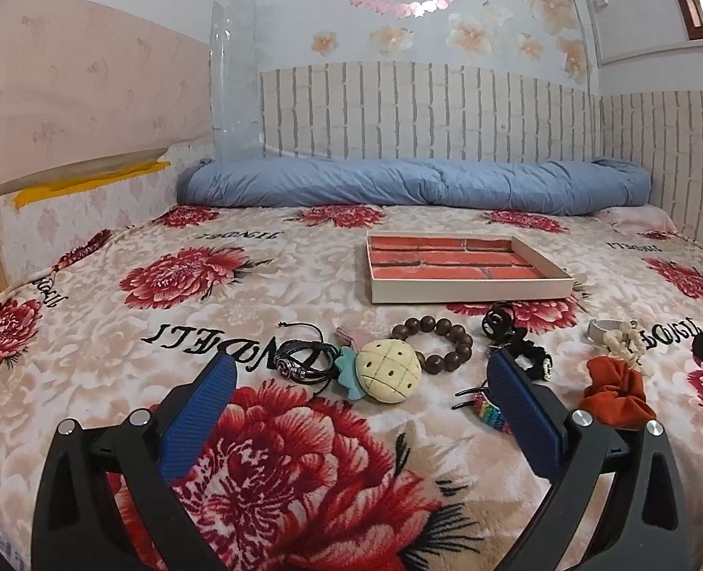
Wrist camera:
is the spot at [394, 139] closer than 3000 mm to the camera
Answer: yep
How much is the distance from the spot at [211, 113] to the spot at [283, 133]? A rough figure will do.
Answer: around 388 mm
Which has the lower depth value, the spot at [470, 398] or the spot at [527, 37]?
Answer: the spot at [470, 398]
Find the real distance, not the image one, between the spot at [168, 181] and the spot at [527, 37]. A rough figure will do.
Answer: around 1815 mm
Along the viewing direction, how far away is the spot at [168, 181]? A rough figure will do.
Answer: around 981 mm
